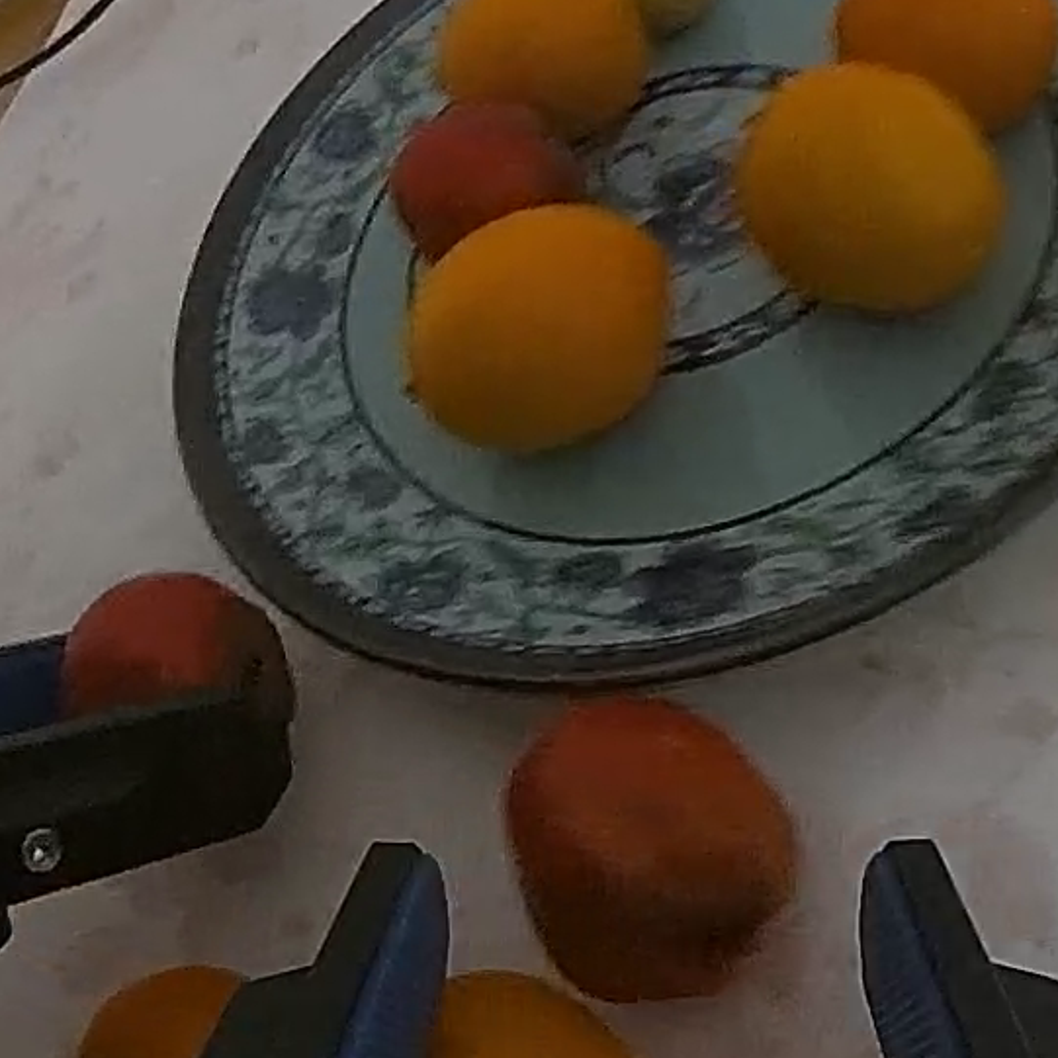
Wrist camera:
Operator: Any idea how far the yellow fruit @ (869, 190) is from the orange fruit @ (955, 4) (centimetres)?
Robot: Measured in 3D, the distance from the yellow fruit @ (869, 190) to the orange fruit @ (955, 4) is 3.8 centimeters.
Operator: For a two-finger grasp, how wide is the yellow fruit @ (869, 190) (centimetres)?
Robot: The width of the yellow fruit @ (869, 190) is 3.6 centimeters.
